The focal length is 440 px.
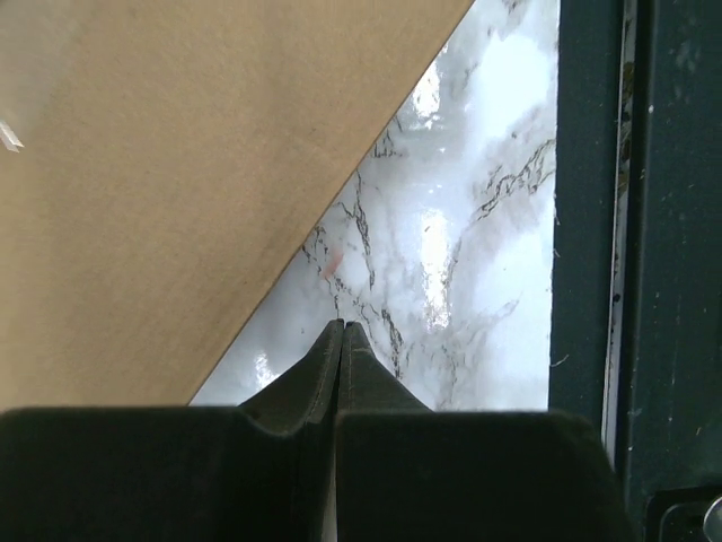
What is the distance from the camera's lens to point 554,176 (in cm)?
17.7

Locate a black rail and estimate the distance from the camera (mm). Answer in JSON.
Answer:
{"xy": [654, 226], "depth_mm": 186}

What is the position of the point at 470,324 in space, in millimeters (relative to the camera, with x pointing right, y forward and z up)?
(45, 184, -20)

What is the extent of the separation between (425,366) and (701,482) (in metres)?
0.150

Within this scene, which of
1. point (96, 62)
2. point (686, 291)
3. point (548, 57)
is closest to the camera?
point (96, 62)

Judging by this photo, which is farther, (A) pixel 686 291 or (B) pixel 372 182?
(A) pixel 686 291

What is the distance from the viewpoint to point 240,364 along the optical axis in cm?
17.7

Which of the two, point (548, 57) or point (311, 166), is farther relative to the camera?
point (548, 57)

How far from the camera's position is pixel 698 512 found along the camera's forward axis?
20.6 centimetres

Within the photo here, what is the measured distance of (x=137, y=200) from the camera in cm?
11.6

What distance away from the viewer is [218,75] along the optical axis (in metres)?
0.111

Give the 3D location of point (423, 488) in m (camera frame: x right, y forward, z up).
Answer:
(0.004, 0.030, -0.014)

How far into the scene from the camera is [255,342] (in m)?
0.177

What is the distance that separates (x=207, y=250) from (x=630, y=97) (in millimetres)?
175

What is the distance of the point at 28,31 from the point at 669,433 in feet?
0.909

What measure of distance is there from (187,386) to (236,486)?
10.0cm

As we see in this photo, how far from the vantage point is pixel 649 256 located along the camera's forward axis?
188 mm

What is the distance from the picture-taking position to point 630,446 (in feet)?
0.667
